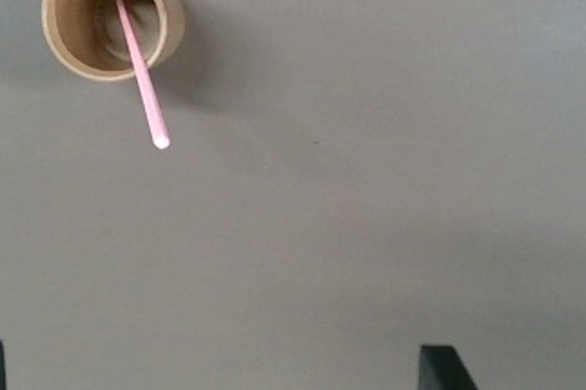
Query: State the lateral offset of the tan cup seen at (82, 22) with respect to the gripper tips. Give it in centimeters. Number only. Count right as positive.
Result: -12.4
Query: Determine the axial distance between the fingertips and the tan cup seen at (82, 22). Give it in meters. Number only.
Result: 0.381
